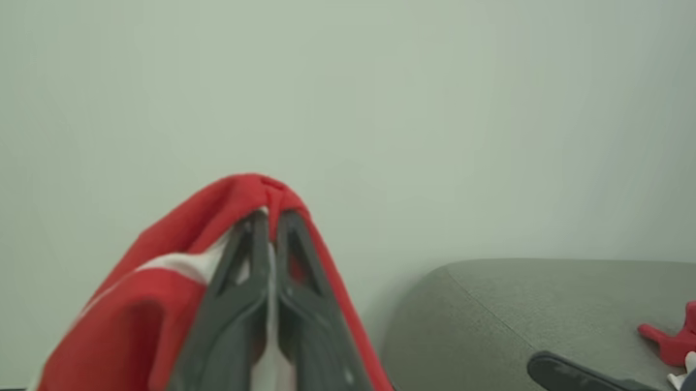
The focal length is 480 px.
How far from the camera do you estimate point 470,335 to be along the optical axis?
2.269 ft

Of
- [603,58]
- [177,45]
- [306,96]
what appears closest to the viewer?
[177,45]

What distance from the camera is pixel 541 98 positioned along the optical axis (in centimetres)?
83.4

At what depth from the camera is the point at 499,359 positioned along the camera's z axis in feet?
2.12

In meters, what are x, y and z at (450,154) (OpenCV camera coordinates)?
(0.162, -0.066, 0.804)

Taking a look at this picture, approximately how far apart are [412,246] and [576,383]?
66.1cm

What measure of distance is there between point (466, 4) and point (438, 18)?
4.7 cm

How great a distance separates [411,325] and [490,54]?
44.2cm

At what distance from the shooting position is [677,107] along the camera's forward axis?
966 mm

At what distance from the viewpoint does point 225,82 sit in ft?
2.00

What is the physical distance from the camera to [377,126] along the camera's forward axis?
0.73 m

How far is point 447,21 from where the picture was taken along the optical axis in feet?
2.34

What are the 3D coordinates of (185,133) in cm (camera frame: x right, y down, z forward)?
(-21.7, -8.5, 60.9)

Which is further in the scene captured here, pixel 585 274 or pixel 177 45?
pixel 585 274

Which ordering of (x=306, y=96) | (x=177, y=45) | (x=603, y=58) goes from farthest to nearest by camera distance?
(x=603, y=58)
(x=306, y=96)
(x=177, y=45)

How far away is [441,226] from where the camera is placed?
2.799 feet

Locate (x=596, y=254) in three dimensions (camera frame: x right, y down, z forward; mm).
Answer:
(500, 121, 1044)

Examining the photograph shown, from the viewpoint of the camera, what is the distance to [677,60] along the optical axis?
924 millimetres

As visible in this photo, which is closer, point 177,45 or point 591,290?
point 177,45

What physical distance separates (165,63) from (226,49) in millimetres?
80

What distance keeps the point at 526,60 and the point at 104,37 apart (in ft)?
2.06

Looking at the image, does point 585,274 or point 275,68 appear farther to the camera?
point 585,274

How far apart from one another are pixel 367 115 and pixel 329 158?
84mm
